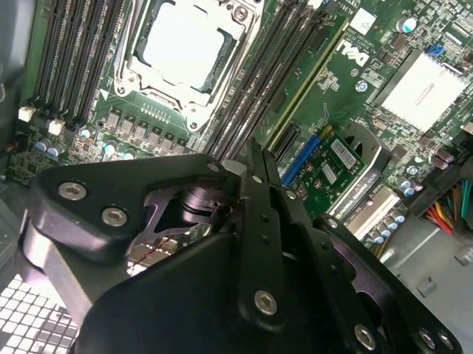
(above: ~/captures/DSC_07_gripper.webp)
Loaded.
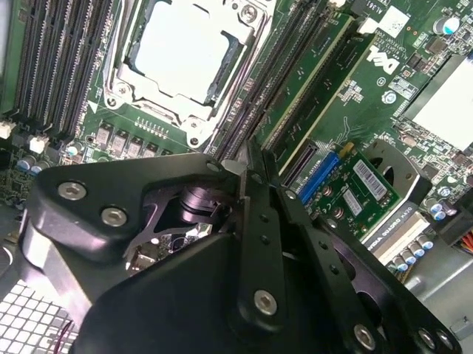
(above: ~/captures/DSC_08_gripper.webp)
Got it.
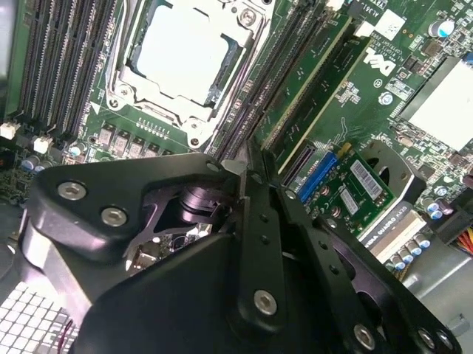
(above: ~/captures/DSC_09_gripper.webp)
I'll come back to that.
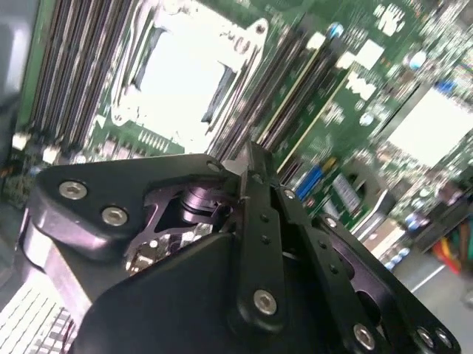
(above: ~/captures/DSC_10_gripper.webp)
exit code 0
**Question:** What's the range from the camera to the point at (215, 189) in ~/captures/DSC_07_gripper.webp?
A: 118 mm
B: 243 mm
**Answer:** A

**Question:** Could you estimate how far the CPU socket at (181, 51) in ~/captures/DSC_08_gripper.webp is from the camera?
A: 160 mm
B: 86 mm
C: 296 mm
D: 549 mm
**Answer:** A

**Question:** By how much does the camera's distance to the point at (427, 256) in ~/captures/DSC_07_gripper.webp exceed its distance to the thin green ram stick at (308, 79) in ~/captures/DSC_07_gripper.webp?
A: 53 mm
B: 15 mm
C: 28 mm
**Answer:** A

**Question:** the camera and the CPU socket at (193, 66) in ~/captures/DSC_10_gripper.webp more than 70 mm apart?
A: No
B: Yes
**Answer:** B

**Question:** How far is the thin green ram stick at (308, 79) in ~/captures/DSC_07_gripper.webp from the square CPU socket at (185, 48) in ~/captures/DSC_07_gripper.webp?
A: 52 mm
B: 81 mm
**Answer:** B

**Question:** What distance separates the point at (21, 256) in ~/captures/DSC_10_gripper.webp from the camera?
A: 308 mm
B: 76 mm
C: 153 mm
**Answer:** B

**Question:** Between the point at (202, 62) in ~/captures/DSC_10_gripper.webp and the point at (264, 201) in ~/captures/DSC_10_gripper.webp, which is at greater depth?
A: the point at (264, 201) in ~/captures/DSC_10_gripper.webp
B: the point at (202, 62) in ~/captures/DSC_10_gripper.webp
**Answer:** B

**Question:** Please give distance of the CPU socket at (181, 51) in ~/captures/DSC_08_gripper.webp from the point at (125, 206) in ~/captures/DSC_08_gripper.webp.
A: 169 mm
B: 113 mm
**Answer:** B

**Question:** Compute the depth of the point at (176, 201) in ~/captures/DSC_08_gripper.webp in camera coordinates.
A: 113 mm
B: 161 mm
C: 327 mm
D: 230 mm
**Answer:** A

